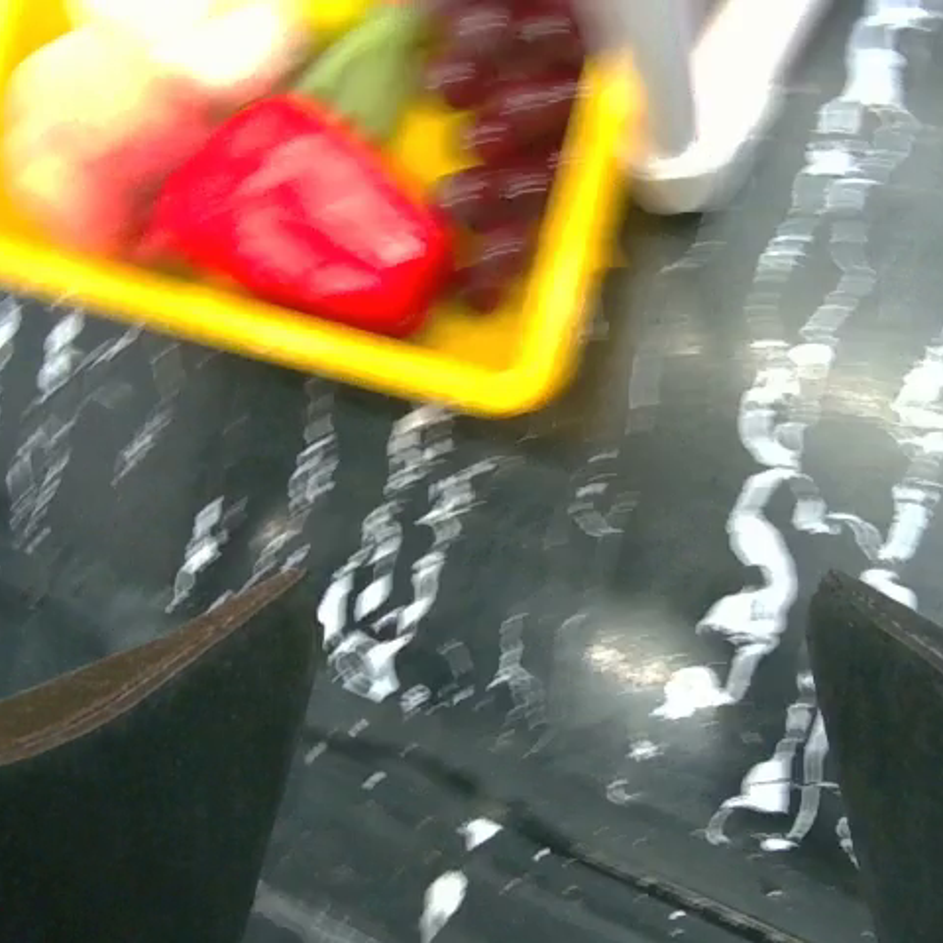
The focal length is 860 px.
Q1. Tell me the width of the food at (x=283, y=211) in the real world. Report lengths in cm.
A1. 6.3 cm

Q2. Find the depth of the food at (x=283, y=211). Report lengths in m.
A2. 0.277 m

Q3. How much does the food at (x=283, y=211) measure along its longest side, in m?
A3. 0.092 m

